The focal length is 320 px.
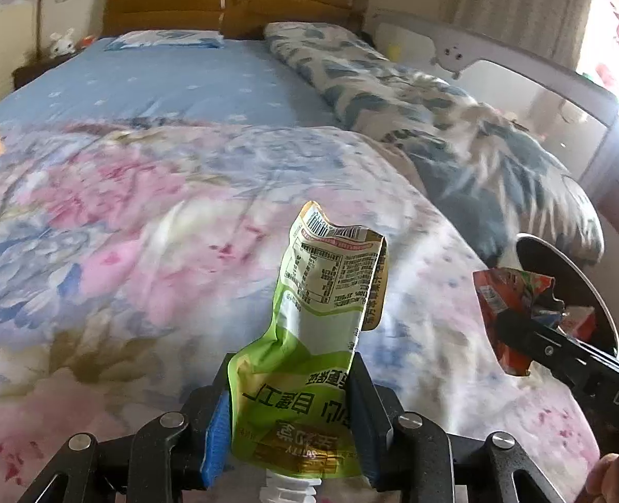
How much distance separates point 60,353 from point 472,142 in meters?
0.655

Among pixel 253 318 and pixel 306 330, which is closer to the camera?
pixel 306 330

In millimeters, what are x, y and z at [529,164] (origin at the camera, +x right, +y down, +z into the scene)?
(437, -182, 508)

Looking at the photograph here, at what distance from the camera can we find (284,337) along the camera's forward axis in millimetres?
111

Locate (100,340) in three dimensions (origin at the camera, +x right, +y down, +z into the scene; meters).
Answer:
(-0.116, 0.048, 0.146)

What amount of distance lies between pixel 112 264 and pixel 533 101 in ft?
4.193

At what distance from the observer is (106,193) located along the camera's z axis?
24.3 centimetres

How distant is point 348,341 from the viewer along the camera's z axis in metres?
0.110

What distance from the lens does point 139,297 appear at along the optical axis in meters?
0.174

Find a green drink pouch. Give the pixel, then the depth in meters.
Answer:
(315,348), 0.111 meters

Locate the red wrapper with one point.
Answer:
(517, 360)

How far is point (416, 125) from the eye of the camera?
19.90 inches

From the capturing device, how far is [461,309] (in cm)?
23.0

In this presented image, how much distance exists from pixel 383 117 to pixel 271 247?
0.465m

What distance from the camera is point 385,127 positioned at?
0.526 m

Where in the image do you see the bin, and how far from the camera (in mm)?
[560, 261], 346 mm

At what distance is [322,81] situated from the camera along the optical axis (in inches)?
37.57

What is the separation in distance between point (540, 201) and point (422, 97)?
0.543m

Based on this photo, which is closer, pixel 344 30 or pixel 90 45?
pixel 90 45

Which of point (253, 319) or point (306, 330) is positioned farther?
point (253, 319)
